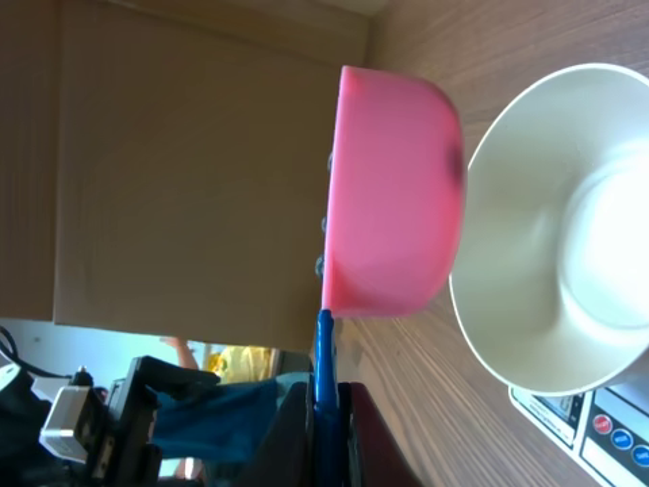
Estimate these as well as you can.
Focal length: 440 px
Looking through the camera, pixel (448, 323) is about 48.8 cm away.
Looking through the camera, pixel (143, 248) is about 96.2 cm away.
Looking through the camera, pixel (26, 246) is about 92.8 cm away.
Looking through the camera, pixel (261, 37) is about 90.1 cm away.
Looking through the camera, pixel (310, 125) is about 95.3 cm away.
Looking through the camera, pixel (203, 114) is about 91.7 cm away.
